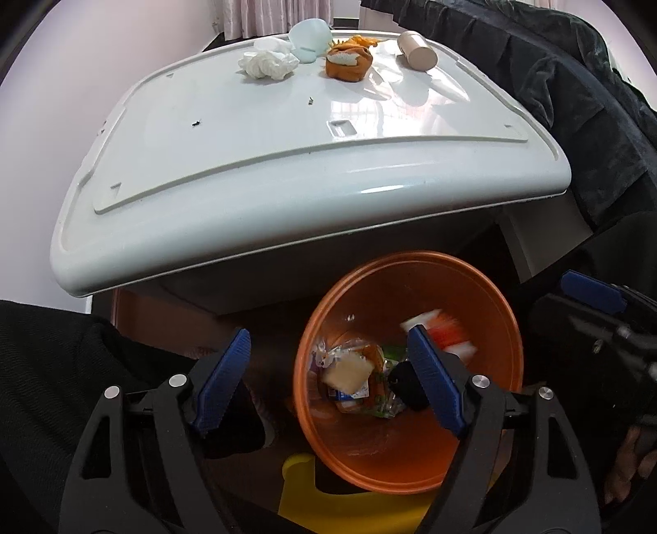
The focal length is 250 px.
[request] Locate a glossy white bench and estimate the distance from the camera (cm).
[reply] x=287, y=164, 18 cm
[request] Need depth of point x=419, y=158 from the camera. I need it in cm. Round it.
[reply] Around 18 cm
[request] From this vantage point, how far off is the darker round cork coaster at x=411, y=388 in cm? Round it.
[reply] Darker round cork coaster not found
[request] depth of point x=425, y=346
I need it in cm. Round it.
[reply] Around 9 cm
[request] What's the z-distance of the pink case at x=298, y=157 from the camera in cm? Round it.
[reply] Not in the image
